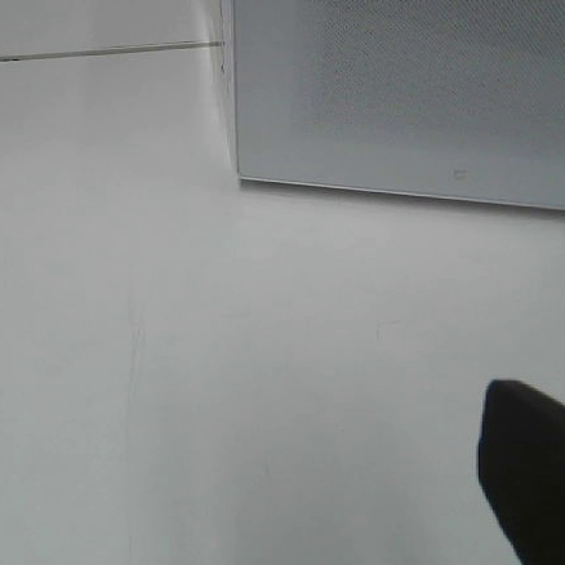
- Does the white microwave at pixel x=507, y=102 sit on the left-hand side of the gripper in this picture? (Y/N)
- N
- how far ahead of the gripper tips is the white microwave along its axis
Roughly is fine.
- 35 cm
- Gripper-frame vertical error to the white microwave? Roughly is fine.
- 3 cm up
